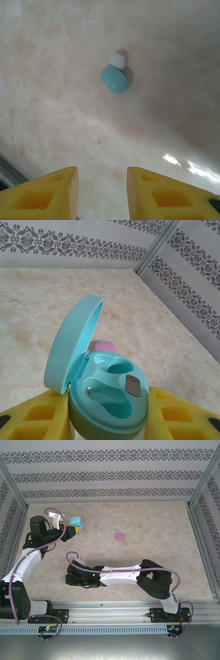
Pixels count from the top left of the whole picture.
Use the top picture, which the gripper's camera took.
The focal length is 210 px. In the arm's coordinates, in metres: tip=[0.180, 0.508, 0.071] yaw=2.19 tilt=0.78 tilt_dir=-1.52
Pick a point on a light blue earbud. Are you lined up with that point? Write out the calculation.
Light blue earbud: pixel (115, 78)
Going straight down, the gripper lands at: (160, 146)
Gap right in the image ≈ -0.027 m
Gap up in the image ≈ 0.044 m
Image right, in the arm's axes = (cos(yaw), sin(yaw)) = (cos(2.19), sin(2.19)) = (-0.580, 0.814)
Image up, in the arm's axes = (-sin(yaw), cos(yaw)) = (-0.814, -0.580)
Move = gap right · image right + gap up · image up = -0.027 · (-0.580, 0.814) + 0.044 · (-0.814, -0.580) = (-0.020, -0.047) m
Goal = tip + move = (0.180, 0.508) + (-0.020, -0.047) = (0.160, 0.461) m
Length of the move = √((-0.020)² + (-0.047)²) = 0.051 m
Lined up (within 0.02 m)? 0.051 ≥ 0.02, so no
